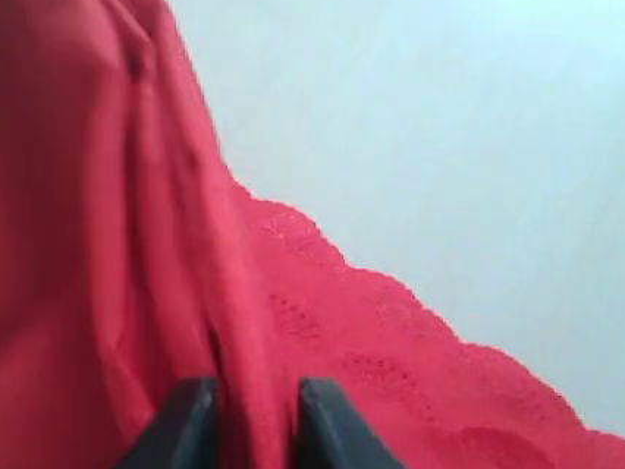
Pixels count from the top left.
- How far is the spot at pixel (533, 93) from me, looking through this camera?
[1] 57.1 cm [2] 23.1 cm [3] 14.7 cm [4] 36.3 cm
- [2] 23.1 cm
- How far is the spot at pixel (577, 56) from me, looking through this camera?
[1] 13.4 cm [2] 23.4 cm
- [2] 23.4 cm
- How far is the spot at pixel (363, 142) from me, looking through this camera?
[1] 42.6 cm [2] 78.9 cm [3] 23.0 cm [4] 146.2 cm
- [3] 23.0 cm
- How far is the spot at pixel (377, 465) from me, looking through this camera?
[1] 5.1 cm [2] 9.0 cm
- [2] 9.0 cm
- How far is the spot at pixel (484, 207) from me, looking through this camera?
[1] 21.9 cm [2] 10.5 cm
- [1] 21.9 cm
